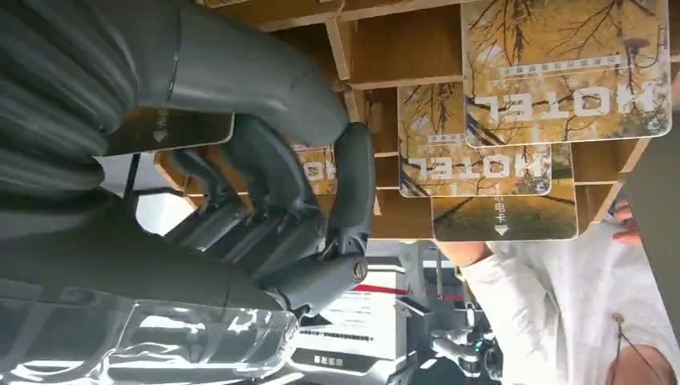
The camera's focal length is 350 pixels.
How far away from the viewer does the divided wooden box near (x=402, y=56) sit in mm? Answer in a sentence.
It's 127 mm away.
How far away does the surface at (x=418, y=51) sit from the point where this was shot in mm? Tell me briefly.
Maybe 126 mm.
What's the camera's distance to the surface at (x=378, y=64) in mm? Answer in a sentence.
I'd say 128 mm.
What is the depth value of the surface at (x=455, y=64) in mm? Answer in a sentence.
Its depth is about 122 mm.
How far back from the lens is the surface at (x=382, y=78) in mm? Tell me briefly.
127 mm or so.
